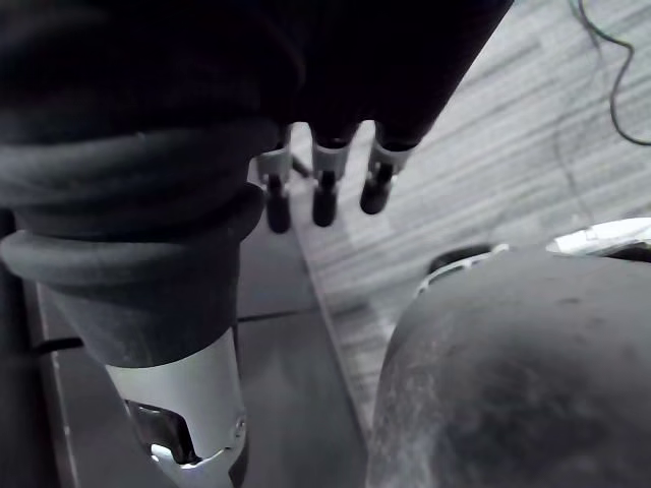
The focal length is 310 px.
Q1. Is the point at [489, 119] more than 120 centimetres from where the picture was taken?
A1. no

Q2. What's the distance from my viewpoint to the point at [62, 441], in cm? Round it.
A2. That's 15 centimetres.

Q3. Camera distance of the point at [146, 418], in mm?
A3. Its depth is about 63 millimetres.

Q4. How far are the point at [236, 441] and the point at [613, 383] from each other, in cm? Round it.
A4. The distance is about 8 centimetres.

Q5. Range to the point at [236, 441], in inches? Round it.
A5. 3 inches from the camera.

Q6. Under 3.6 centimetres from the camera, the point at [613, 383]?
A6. no

